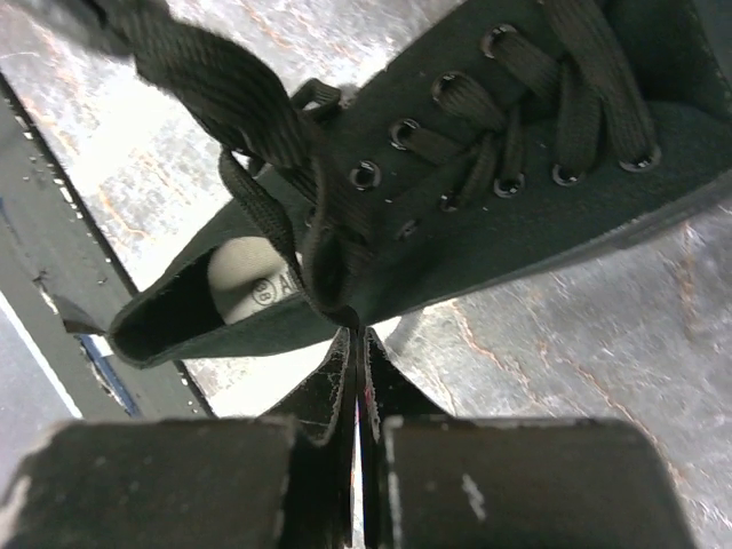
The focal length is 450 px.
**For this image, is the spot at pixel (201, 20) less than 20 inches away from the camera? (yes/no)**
Yes

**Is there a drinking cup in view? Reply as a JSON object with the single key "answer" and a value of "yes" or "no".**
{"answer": "no"}

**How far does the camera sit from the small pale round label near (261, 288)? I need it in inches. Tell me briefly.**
About 7.8 inches.

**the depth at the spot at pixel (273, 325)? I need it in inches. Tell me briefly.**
Estimated at 6.3 inches.

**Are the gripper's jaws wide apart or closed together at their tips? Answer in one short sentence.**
The jaws are closed together at their tips.

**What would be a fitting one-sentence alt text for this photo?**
A black gripper grasps the lace of a dark canvas shoe resting on a grey veined surface.

